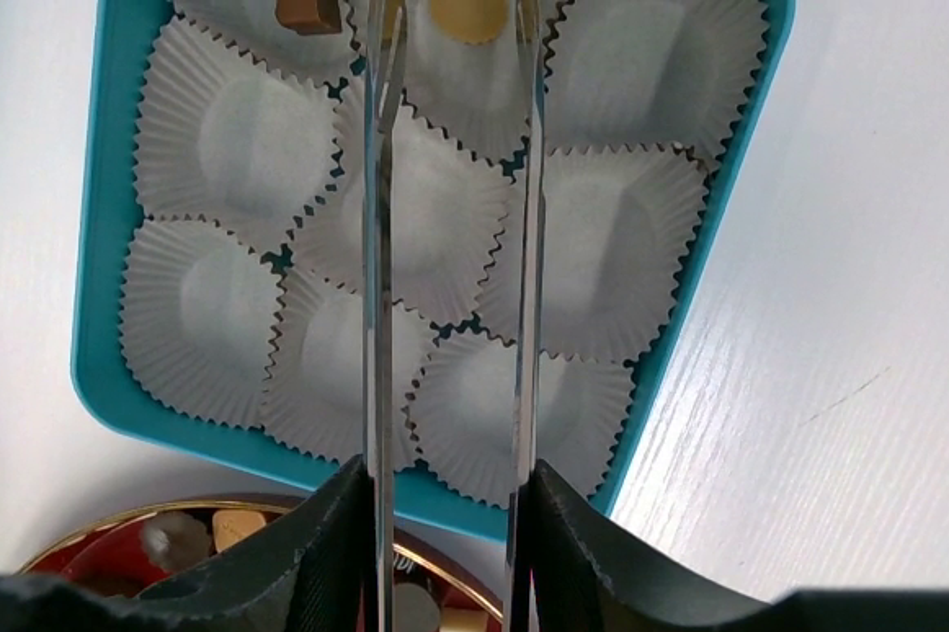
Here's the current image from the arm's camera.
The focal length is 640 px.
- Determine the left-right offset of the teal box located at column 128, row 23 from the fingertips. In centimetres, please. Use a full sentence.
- The arm's lateral step to align the jaws with the teal box located at column 128, row 23 is 9.5 centimetres left.
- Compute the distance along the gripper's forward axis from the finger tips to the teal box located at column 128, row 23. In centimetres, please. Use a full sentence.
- The remaining forward travel before the fingers are even with the teal box located at column 128, row 23 is 12.0 centimetres.
